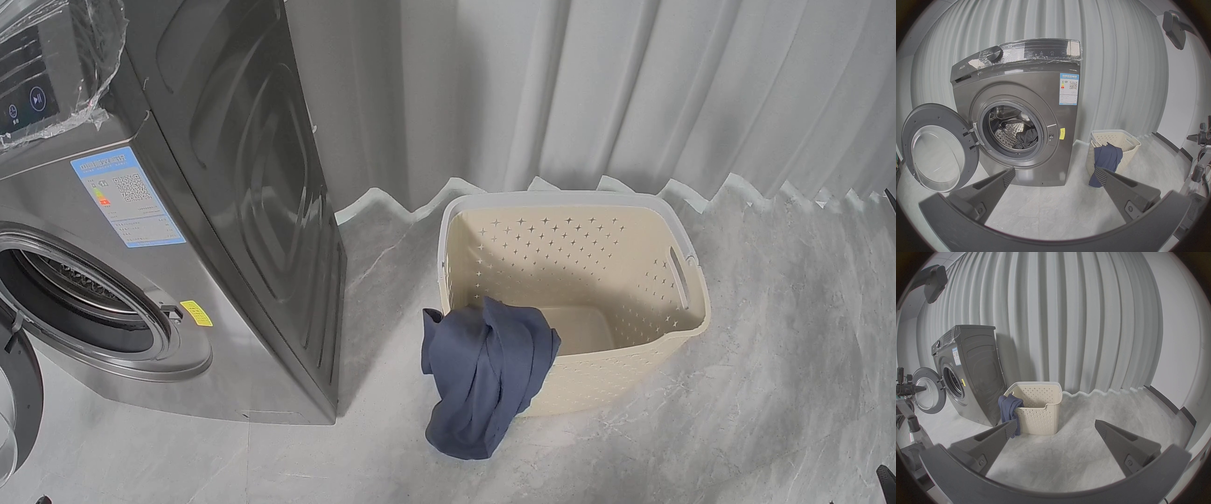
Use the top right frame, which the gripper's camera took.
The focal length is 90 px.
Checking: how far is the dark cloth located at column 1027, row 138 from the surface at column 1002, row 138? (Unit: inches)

It's about 9.2 in.

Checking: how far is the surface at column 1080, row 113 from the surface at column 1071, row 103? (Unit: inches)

It's about 26.4 in.

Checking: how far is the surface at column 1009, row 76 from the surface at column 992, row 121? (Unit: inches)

It's about 18.6 in.

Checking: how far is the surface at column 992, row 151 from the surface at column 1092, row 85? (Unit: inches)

It's about 39.6 in.

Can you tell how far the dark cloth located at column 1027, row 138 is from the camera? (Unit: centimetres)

Roughly 57.5 cm.

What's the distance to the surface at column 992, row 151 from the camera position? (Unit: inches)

The surface at column 992, row 151 sits about 15.9 in away.

